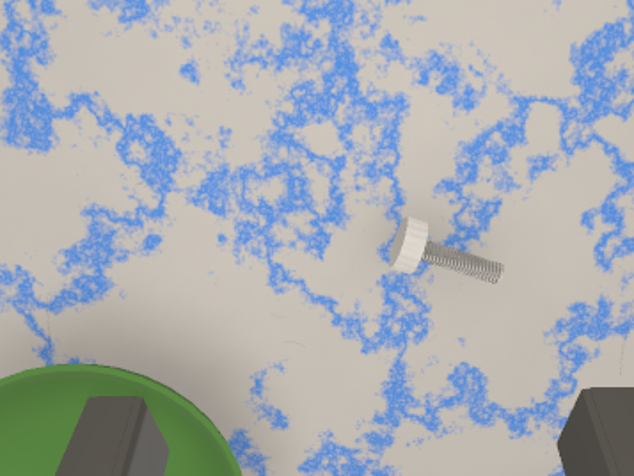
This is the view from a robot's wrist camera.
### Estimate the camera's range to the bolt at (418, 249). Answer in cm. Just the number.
23.9

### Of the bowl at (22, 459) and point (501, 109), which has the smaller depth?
point (501, 109)

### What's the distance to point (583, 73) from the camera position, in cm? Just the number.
23.8

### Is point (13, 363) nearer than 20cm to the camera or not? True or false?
false

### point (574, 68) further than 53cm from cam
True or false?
false

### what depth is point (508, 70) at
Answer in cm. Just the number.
23.9

